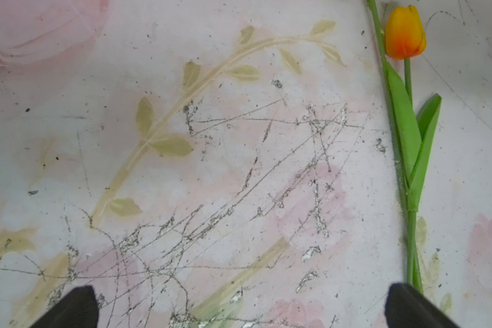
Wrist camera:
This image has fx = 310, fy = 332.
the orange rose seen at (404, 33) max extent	4.3 centimetres.
